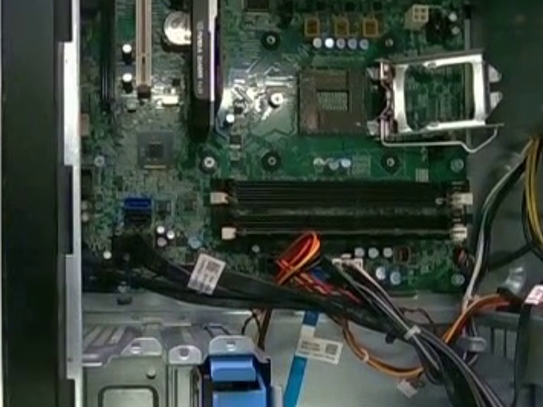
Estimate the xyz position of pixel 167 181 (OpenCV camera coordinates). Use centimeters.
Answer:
(-6.3, -1.3, 36.8)

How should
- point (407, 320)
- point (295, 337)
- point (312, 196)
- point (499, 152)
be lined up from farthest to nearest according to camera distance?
point (499, 152)
point (312, 196)
point (295, 337)
point (407, 320)

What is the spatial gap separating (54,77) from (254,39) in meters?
0.198

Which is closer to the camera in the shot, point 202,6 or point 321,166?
point 202,6

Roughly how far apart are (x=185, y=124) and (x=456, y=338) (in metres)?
0.208

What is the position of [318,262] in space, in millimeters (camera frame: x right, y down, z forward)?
(26, 33, 341)

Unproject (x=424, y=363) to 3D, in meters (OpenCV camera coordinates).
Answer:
(0.079, 0.083, 0.320)

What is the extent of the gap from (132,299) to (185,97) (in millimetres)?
127

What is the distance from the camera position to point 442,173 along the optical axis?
15.78 inches

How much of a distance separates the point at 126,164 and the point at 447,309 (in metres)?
0.220

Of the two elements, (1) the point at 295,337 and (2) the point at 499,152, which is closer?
(1) the point at 295,337

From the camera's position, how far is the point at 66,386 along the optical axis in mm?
203

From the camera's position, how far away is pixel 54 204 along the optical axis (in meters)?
0.205

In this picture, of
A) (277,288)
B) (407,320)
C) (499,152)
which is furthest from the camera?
(499,152)

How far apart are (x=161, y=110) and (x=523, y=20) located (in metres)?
0.210

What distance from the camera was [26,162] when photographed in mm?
204

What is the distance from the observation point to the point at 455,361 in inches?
12.44

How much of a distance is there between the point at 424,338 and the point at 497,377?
0.189 feet

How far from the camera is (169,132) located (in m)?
0.369

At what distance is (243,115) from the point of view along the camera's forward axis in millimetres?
381

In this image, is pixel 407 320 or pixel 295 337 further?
pixel 295 337

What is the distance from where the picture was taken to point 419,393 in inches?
15.80

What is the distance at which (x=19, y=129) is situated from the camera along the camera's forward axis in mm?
204
